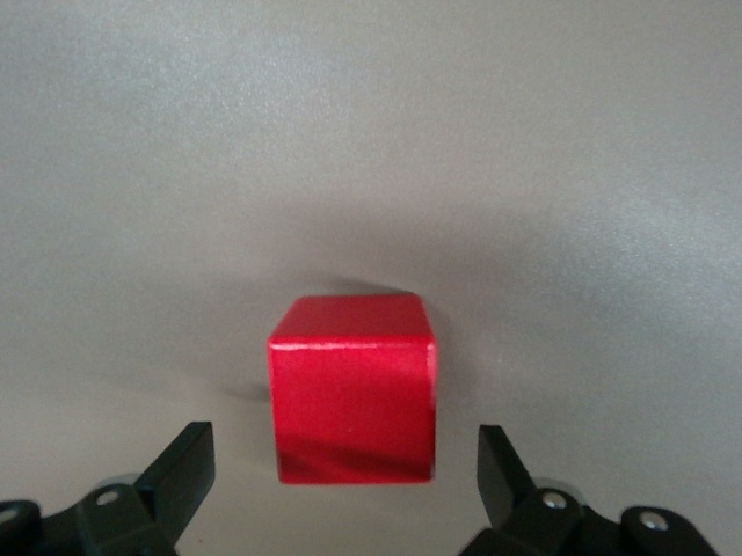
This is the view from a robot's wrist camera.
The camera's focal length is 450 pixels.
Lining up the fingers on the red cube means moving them 0.4 cm right and 3.4 cm up.
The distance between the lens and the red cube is 13.1 cm.
